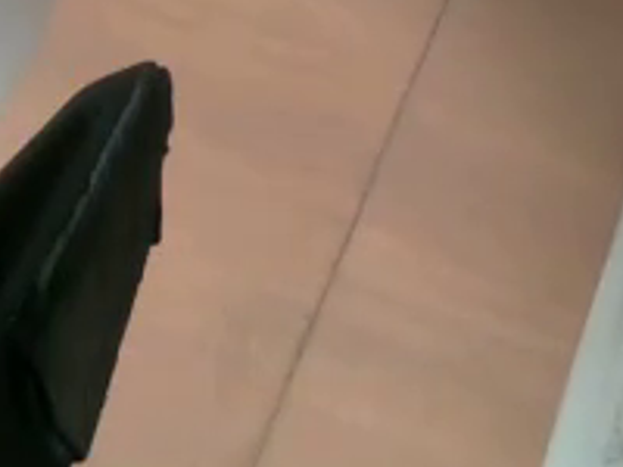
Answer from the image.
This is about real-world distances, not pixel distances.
Find the distance between pixel (232, 316) and pixel (210, 421).
Answer:
approximately 2.8 cm
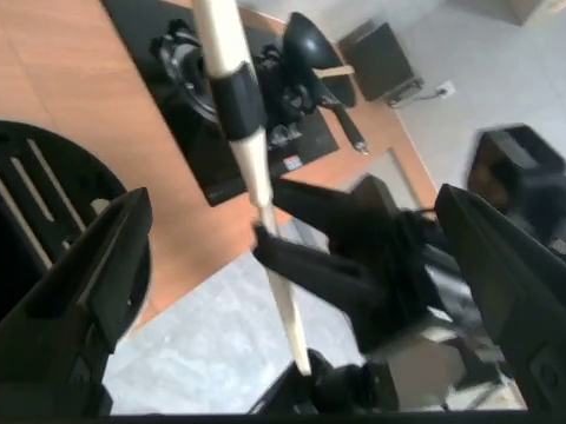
Find the distance between the stove near (186, 130) and pixel (150, 335).
Answer:
approximately 81.6 cm
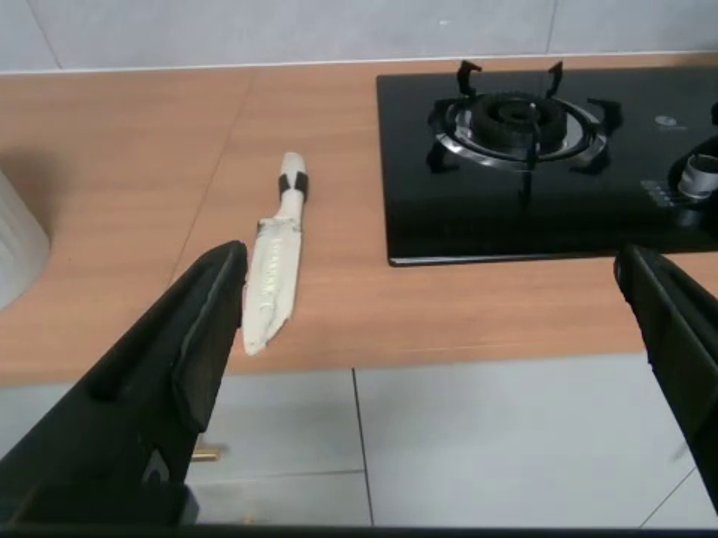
Find the distance between pixel (353, 129) and pixel (220, 218).
Answer:
approximately 18.5 cm
